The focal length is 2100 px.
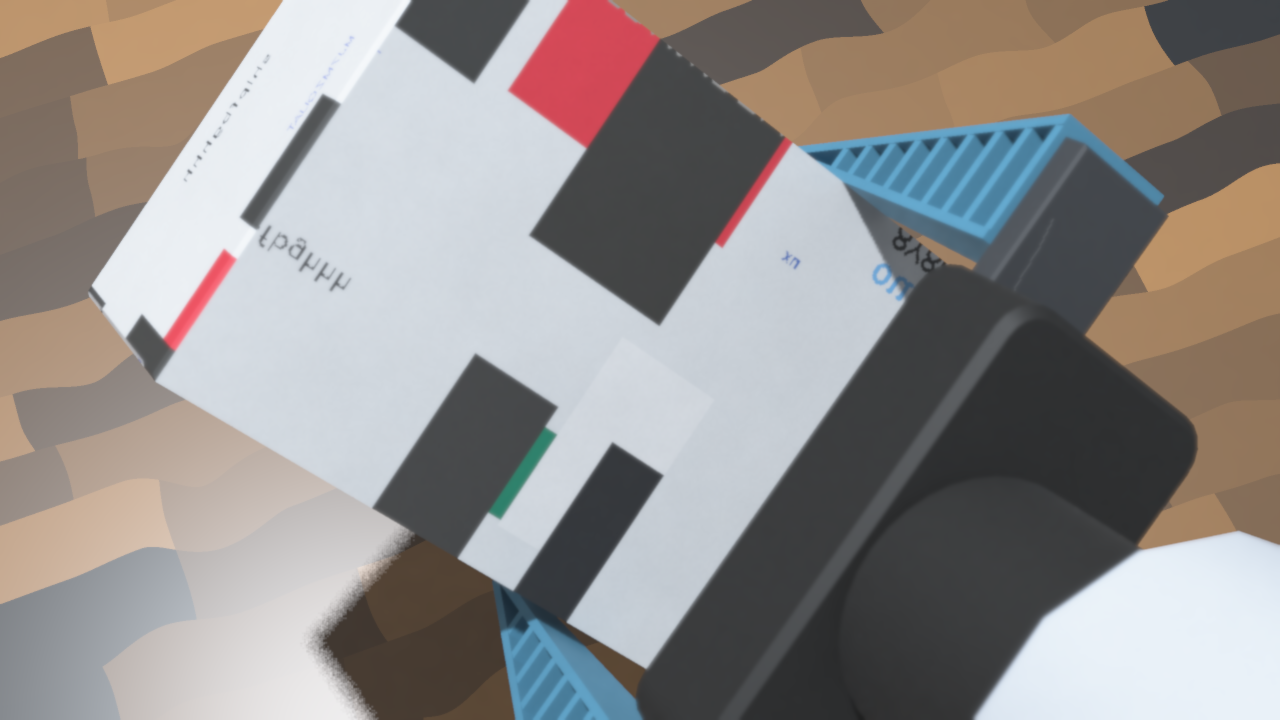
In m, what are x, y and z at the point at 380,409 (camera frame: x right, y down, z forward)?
(-0.041, 0.008, 0.335)

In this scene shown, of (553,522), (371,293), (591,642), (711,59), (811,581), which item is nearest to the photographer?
(811,581)

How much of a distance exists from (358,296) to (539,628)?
68 millimetres

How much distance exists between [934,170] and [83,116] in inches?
11.39

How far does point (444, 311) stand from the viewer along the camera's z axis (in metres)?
0.336

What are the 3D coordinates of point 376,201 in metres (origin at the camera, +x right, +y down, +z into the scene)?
(-0.041, -0.025, 0.326)

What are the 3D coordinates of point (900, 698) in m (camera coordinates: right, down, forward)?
(0.033, 0.043, 0.265)

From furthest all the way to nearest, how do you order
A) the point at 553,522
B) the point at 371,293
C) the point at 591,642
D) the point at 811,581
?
the point at 591,642 → the point at 553,522 → the point at 371,293 → the point at 811,581

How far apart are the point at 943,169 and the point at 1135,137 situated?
231 millimetres

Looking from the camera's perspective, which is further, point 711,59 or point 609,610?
point 711,59

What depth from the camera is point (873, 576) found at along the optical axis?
0.274 m

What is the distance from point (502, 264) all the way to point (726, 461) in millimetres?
56

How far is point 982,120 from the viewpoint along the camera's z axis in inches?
21.59

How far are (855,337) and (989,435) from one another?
0.087 metres

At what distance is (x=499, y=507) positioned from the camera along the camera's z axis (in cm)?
34.8

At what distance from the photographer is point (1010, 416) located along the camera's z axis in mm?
283

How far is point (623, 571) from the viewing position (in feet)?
1.185

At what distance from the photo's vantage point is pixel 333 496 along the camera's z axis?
51.2cm

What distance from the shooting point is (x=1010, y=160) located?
31.7cm

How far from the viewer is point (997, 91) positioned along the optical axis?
551 millimetres

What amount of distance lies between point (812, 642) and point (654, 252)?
3.51 inches

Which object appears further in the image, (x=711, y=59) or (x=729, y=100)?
(x=711, y=59)

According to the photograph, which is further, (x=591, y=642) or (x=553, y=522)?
(x=591, y=642)
